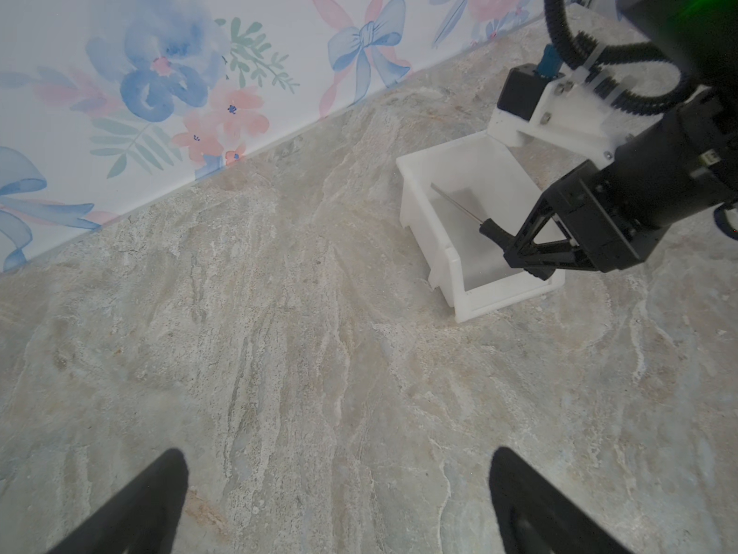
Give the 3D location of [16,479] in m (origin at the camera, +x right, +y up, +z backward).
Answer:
(-0.346, -0.186, -0.274)

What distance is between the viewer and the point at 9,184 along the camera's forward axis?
335 millimetres

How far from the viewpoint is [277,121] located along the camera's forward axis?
1.561 feet

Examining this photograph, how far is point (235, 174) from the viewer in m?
0.46

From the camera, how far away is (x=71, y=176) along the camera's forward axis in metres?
0.36

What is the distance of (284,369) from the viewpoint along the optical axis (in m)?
0.33

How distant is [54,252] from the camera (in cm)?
40.0

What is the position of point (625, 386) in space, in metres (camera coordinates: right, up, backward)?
(0.246, -0.099, -0.328)

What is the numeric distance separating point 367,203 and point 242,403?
0.28m

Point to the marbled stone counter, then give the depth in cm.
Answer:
[285,336], 34.4 cm

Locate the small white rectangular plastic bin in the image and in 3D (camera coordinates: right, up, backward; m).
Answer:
[423,211], at (0.054, 0.063, -0.331)

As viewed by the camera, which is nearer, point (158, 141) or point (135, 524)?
point (135, 524)

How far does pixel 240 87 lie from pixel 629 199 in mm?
443

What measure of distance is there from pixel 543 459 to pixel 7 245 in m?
0.67

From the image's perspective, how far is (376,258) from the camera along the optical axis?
394 millimetres

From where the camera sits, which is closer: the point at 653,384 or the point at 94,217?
the point at 653,384

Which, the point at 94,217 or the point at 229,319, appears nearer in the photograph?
the point at 229,319

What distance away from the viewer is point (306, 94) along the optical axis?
47.6cm

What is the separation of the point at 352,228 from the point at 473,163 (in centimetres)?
16.8
